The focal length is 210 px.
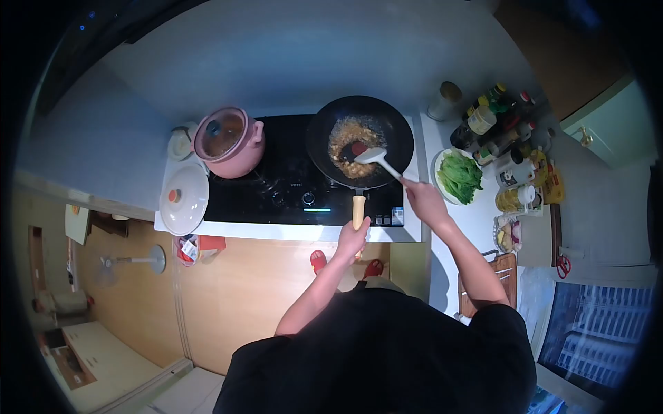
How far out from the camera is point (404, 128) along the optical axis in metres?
0.597

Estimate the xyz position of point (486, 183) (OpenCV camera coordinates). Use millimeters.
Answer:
(548, -120, 632)

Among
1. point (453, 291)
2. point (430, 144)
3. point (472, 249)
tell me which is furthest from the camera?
point (430, 144)

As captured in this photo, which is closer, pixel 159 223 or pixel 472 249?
pixel 472 249

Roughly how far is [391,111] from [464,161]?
29.8 cm

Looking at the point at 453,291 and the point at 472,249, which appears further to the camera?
the point at 453,291

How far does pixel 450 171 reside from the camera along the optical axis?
24.03 inches

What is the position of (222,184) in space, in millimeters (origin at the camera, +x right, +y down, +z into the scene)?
(-428, -119, 718)

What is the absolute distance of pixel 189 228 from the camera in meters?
0.738

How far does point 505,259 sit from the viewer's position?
0.590 m

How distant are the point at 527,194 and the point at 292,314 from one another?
0.776 metres

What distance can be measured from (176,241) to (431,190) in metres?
1.460

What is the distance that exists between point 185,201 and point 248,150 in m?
0.425

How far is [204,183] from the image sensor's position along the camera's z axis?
0.742m

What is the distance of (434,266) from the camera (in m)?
0.629

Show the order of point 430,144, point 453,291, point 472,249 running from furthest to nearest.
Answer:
point 430,144, point 453,291, point 472,249

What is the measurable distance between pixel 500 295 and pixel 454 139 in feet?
1.851

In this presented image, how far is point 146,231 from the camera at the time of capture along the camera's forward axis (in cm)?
134.6

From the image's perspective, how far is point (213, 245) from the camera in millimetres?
1301

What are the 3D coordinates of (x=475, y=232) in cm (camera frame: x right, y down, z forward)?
(48.1, 5.8, 62.4)

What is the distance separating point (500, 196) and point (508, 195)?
0.038 meters

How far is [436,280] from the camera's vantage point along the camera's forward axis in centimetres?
62.1
